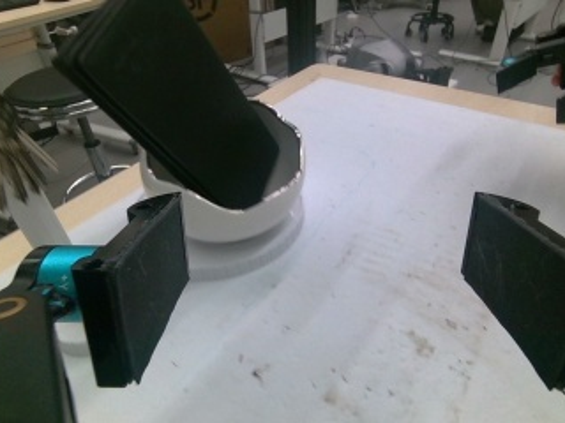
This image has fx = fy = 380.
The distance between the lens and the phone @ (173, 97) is 25.7 centimetres.
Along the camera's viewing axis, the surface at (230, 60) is 263.2 centimetres out.
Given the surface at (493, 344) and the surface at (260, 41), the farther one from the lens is the surface at (260, 41).
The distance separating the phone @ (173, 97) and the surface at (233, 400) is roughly 20.2 centimetres.
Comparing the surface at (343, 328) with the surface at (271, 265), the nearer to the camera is the surface at (343, 328).
